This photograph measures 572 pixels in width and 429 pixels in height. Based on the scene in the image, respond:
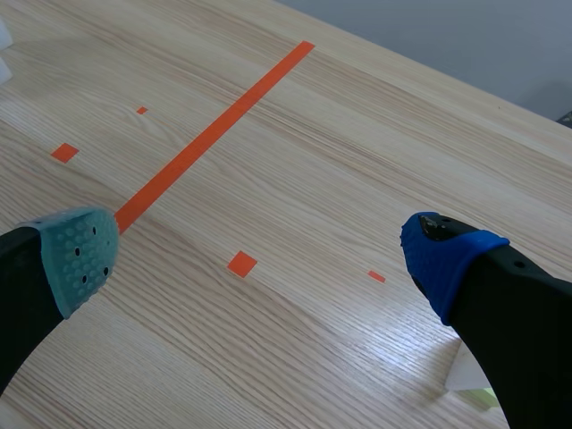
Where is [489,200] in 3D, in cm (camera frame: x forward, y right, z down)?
(37.3, 21.3, -1.4)

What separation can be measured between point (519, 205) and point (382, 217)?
0.160 m

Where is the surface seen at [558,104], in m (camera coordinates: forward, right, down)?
(1.297, 1.004, -0.411)

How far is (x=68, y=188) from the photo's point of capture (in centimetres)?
32.6

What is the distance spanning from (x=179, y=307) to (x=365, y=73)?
14.65 inches

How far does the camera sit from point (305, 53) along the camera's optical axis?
47.4 centimetres

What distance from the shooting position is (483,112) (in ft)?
1.473

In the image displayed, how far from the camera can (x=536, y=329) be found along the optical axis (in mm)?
67

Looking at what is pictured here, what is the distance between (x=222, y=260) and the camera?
30.5 cm

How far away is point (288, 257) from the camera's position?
1.025 feet

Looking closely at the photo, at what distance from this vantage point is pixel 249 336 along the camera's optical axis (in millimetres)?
274

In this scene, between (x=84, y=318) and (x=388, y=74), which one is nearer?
(x=84, y=318)

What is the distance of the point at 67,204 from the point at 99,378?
6.27 inches

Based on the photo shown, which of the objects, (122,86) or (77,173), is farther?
(122,86)

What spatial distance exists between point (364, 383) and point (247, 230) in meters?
0.161

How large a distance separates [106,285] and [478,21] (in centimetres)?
119.8

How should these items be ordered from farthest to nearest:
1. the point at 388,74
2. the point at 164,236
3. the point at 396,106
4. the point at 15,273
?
the point at 388,74 > the point at 396,106 > the point at 164,236 > the point at 15,273

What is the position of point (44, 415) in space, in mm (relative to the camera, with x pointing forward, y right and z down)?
(233, -167, 136)

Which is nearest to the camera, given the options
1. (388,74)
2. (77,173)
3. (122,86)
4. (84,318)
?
(84,318)

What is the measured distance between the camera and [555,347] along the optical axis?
0.063 metres

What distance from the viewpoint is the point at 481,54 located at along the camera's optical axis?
1.114 meters

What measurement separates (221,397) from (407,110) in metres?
0.375

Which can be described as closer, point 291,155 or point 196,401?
point 196,401
